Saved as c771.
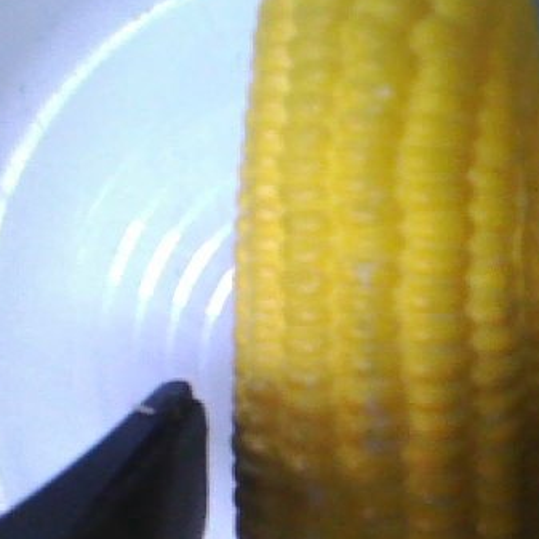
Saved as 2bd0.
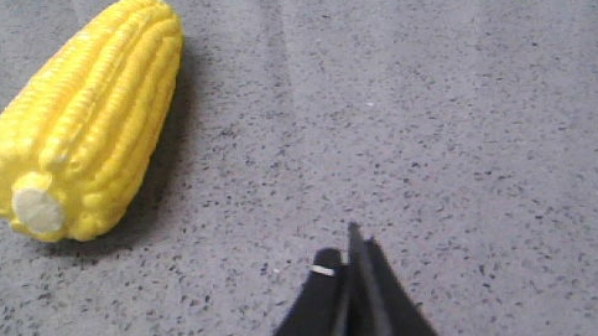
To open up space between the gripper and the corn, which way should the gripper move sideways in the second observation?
Right.
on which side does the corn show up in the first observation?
Right.
